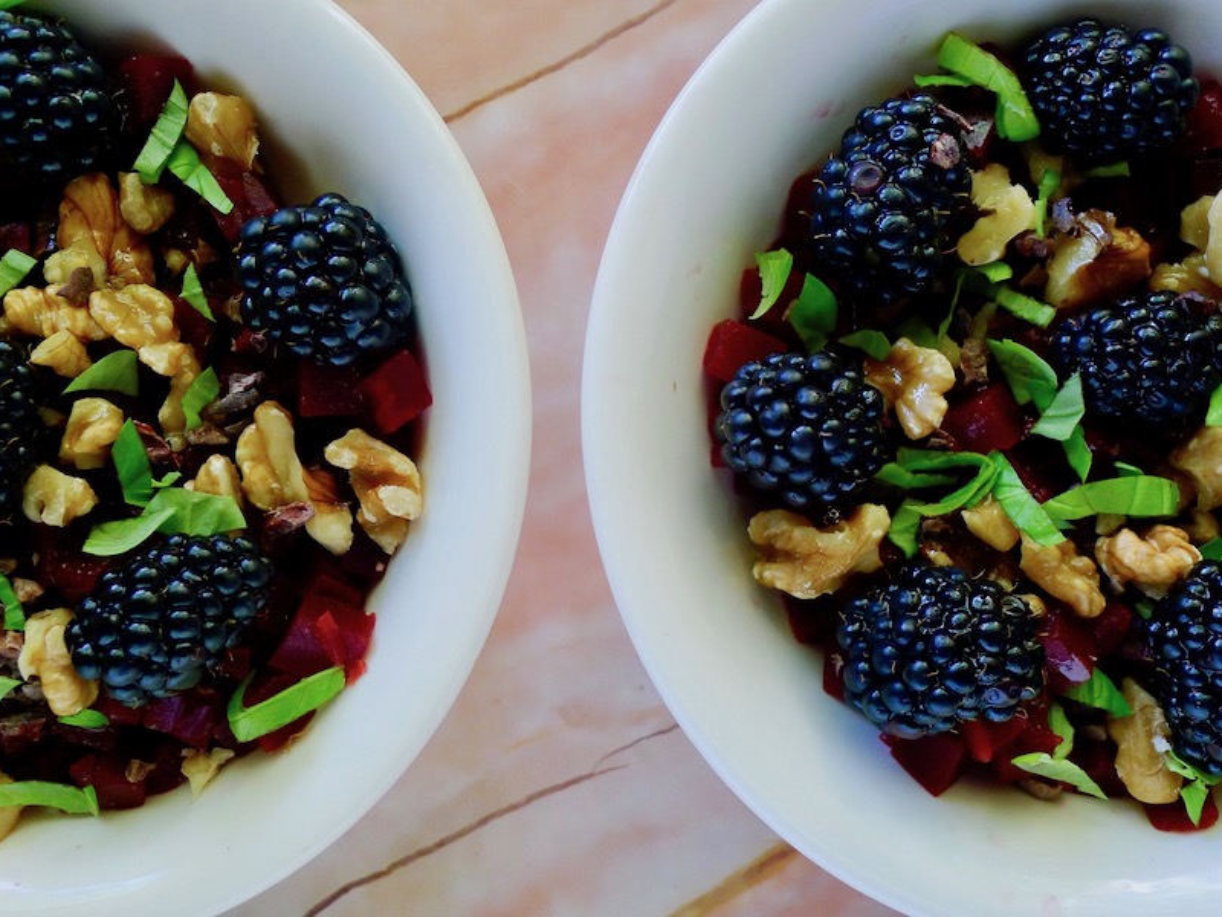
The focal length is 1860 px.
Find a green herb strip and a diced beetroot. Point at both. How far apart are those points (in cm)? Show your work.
Green herb strip: at (281, 703), depth ≈ 24.1 cm
Diced beetroot: at (737, 349), depth ≈ 24.6 cm
Difference across the image ≈ 7.6 cm
Depth difference = 24.6 − 24.1 = 0.5 cm
Straight-line distance = √(difference across the image² + depth difference²) = √(7.6² + 0.5²) = 7.6 cm
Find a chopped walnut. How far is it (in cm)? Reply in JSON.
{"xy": [816, 549], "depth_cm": 24.0}
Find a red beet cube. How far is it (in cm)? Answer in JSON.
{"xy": [396, 392], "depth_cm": 24.2}
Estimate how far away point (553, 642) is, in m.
0.282
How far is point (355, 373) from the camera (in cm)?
24.1
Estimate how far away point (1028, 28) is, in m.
0.247
